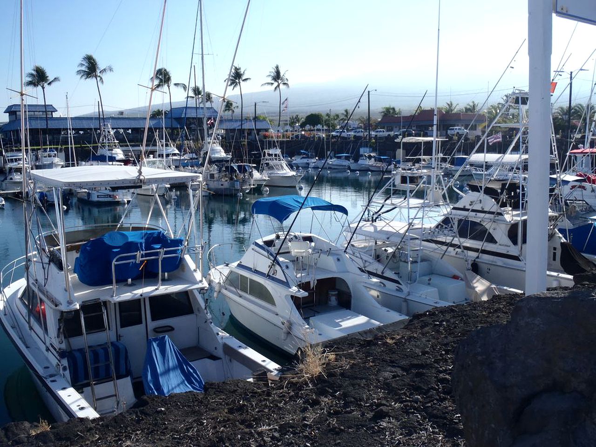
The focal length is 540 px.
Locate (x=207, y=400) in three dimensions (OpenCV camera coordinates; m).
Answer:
(-1.04, 2.03, 6.15)

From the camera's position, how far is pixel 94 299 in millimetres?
8828

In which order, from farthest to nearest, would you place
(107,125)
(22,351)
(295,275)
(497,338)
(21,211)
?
1. (107,125)
2. (21,211)
3. (295,275)
4. (22,351)
5. (497,338)

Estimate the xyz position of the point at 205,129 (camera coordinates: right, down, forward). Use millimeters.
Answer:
(-6593, -6692, 38000)

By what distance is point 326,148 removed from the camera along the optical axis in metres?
76.3

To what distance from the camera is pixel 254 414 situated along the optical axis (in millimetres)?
5301

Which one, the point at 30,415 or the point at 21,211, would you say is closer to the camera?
the point at 30,415

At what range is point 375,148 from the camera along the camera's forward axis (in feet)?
252

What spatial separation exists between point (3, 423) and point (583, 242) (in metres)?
15.1

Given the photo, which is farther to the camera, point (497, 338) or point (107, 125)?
point (107, 125)

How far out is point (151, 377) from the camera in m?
8.23

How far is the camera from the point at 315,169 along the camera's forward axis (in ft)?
218

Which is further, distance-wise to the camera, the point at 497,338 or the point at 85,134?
the point at 85,134

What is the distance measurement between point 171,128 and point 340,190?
31196 millimetres

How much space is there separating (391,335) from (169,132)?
7511cm

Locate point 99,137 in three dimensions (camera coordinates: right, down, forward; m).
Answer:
(-26.22, -11.40, 70.69)

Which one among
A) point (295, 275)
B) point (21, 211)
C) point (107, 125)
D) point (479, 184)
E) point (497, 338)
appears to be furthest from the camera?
point (107, 125)

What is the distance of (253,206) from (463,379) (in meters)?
11.3

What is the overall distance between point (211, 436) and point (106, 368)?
15.0 feet

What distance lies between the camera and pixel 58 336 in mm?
8898

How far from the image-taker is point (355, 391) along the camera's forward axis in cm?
539

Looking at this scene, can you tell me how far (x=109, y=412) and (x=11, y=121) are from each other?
246 feet

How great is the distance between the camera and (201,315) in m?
10.1
